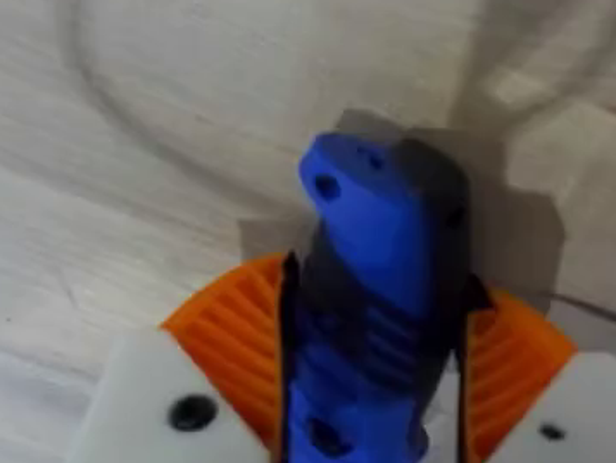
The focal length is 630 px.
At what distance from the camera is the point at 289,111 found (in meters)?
0.180

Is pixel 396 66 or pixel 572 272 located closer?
pixel 396 66

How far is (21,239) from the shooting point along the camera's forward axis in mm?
227

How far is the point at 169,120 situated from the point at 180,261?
2.01 inches

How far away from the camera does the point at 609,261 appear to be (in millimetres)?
184

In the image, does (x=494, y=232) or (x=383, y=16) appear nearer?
(x=383, y=16)

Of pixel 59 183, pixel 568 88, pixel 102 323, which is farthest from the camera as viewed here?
pixel 102 323

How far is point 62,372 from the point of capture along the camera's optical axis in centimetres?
26.1

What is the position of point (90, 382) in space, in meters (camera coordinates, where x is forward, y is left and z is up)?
(0.261, 0.087, -0.061)

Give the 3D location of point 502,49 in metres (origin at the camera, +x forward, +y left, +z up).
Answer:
(0.159, -0.050, 0.047)

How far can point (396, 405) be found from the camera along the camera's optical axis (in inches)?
7.24

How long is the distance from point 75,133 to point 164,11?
51 millimetres

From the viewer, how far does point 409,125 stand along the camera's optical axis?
0.175m

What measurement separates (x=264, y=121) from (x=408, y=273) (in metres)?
0.060

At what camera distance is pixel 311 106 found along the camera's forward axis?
0.585 feet

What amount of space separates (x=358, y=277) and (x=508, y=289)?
0.058 m

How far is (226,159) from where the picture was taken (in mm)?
193

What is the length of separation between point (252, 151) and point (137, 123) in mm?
35

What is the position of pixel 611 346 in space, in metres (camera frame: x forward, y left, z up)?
(0.200, -0.101, -0.038)

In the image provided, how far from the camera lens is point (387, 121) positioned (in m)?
0.176

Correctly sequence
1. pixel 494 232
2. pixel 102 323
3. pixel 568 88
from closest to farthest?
pixel 568 88
pixel 494 232
pixel 102 323

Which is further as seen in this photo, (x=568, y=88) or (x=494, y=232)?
(x=494, y=232)

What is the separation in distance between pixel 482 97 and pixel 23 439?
0.819 feet
